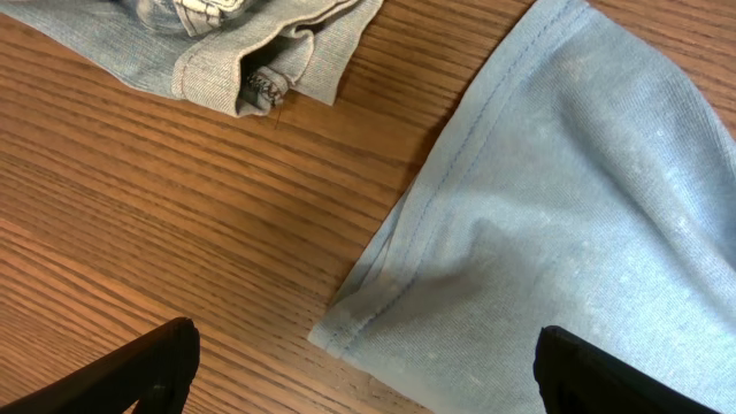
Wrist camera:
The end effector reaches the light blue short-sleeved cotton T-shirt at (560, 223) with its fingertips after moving 8 cm right, 0 cm up and 6 cm forward.
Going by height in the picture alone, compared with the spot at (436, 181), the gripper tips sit lower.
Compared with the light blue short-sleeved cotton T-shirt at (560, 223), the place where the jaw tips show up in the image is lower.
